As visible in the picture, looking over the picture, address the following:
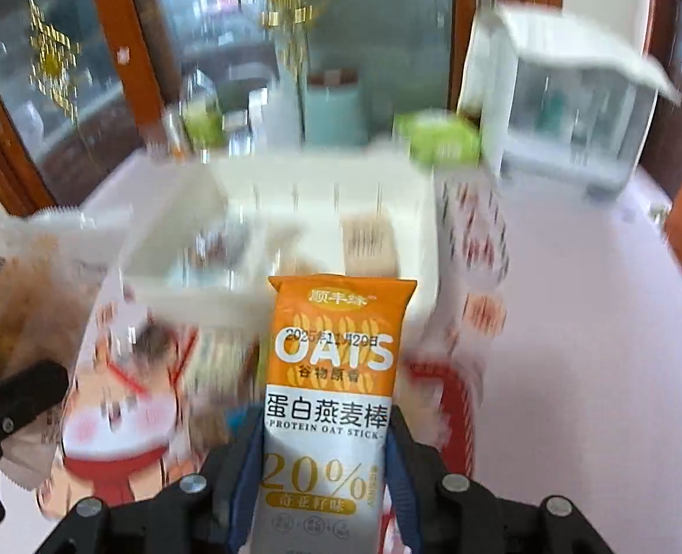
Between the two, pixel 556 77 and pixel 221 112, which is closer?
pixel 556 77

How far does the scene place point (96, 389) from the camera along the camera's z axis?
0.329 metres

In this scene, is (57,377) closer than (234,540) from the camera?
No

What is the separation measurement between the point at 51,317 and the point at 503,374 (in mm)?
363

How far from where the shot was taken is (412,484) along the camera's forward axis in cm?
7.3

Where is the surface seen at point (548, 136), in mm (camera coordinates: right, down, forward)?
(307, -218, 435)

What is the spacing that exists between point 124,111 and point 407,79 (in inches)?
64.47

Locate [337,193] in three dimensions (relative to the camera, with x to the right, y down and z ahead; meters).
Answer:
(-0.005, -0.117, 0.490)

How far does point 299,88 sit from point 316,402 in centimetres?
68.7

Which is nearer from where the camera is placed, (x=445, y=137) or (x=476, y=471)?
(x=476, y=471)

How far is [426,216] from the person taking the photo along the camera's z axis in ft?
1.347

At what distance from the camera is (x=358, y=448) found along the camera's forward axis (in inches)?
3.88

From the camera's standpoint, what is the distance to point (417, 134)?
53.8 centimetres

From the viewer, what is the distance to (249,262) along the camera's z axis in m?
0.394

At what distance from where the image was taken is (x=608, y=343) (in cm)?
33.6

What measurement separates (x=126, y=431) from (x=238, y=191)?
1.197 ft

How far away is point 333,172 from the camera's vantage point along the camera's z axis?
1.527 feet

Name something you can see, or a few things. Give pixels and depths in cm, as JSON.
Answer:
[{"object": "orange oat bar", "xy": [329, 381], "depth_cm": 10.6}]
